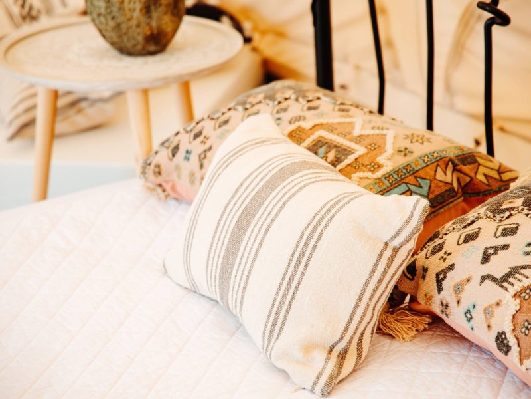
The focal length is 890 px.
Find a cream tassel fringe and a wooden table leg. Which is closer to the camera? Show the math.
Cream tassel fringe: pixel (402, 322), depth ~ 130.7 cm
Wooden table leg: pixel (43, 140), depth ~ 196.6 cm
Depths: 130.7 < 196.6
Answer: cream tassel fringe
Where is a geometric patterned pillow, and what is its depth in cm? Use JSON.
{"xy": [340, 147], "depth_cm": 141.3}
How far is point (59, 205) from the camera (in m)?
1.607
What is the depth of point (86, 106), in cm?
218.3
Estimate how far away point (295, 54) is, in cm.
263.3
